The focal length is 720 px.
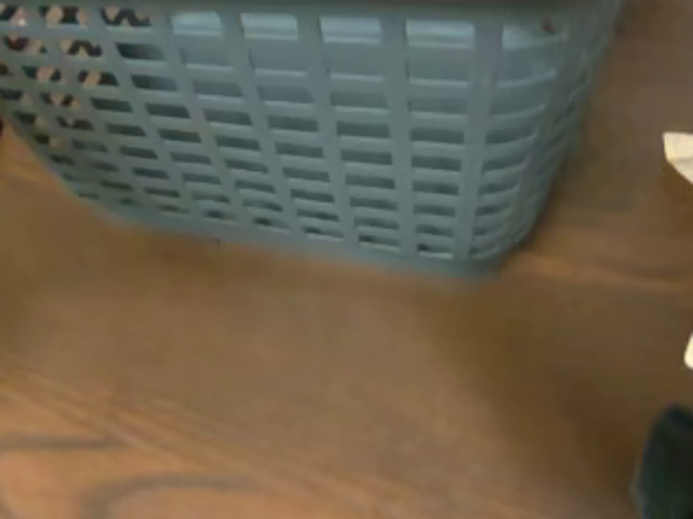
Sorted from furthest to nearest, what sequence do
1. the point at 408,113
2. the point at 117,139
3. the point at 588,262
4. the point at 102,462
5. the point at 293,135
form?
the point at 588,262 > the point at 102,462 > the point at 117,139 > the point at 293,135 > the point at 408,113

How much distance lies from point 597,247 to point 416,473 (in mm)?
194

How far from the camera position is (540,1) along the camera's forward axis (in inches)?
10.52

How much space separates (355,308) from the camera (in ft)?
1.615

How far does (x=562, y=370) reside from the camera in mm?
460

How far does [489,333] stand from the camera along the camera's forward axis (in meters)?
0.476

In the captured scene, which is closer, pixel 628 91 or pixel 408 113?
pixel 408 113

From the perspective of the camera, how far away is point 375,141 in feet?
1.171

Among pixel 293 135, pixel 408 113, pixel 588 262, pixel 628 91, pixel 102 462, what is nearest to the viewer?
pixel 408 113

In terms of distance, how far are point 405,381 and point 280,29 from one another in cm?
24.2

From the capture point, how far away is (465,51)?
0.294 m

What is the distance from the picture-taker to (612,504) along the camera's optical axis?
0.418 meters

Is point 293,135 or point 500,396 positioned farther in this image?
point 500,396

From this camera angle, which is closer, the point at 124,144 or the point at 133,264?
the point at 124,144

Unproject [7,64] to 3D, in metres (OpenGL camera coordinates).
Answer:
(-0.189, 0.109, -0.368)

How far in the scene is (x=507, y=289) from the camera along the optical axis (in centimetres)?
49.2

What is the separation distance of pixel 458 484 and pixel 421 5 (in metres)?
0.273

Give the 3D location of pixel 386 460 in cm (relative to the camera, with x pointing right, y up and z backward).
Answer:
(2.1, -11.7, -43.7)

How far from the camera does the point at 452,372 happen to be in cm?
46.3

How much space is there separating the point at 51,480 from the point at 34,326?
0.391 feet

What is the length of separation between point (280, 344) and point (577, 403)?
18.0cm

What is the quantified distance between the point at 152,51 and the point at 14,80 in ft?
0.315

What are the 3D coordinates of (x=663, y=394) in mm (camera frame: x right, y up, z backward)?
(175, -75, -448)
